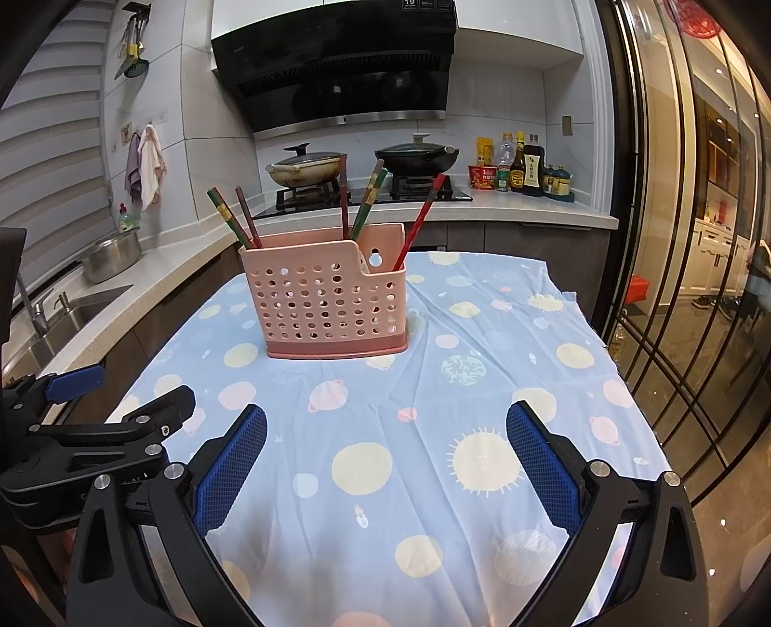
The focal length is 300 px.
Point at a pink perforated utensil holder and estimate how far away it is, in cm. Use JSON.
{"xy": [319, 307], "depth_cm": 32.8}
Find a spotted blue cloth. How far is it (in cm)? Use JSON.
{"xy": [386, 501], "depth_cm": 20.6}
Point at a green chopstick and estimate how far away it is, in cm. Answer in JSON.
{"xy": [215, 197], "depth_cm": 24.3}
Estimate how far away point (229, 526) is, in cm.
17.7
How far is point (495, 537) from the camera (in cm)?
16.9
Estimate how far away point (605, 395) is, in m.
0.268
